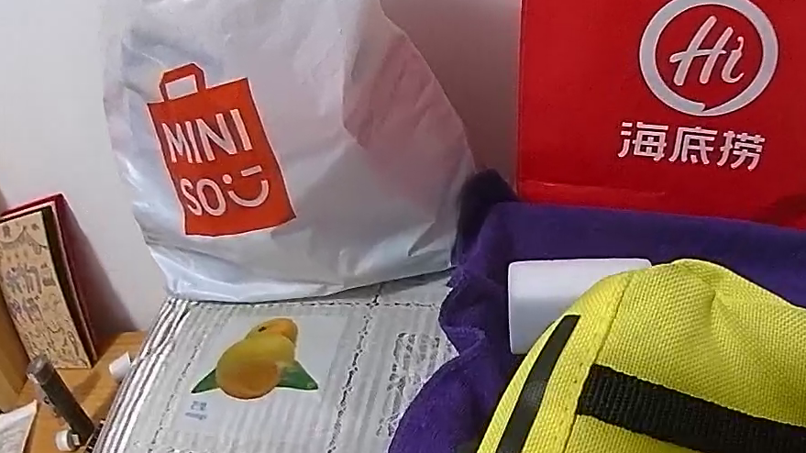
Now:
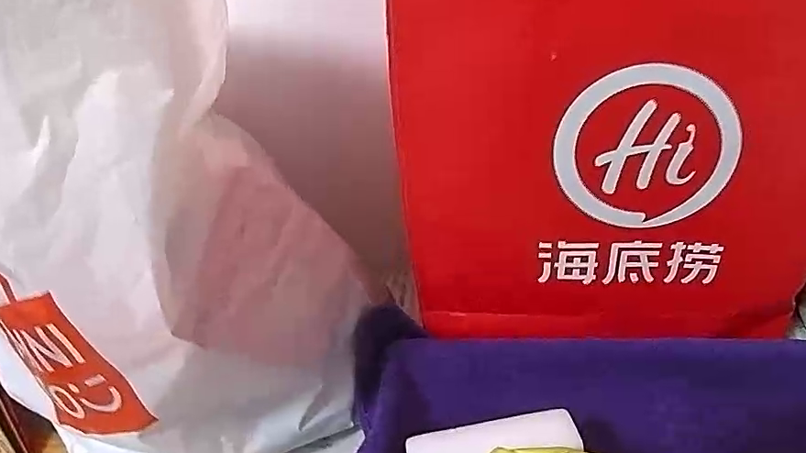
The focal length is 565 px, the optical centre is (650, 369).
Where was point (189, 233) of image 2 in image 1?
[370, 60]
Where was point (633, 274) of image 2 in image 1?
[693, 156]
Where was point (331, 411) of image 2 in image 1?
[436, 246]
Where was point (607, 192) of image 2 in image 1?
[677, 84]
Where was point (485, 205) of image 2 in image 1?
[584, 88]
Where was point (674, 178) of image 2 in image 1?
[727, 77]
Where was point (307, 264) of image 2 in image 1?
[438, 121]
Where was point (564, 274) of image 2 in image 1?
[639, 151]
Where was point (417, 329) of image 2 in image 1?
[513, 195]
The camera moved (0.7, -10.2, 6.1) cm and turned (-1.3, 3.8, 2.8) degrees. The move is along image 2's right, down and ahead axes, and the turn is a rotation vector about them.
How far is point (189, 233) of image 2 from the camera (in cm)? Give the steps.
Match in image 1: (370, 60)
Lens distortion: too large to triangulate
Estimated depth ≈ 15.0 cm
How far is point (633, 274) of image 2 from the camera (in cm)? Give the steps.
Match in image 1: (693, 156)
Lens distortion: too large to triangulate
Estimated depth ≈ 29.4 cm
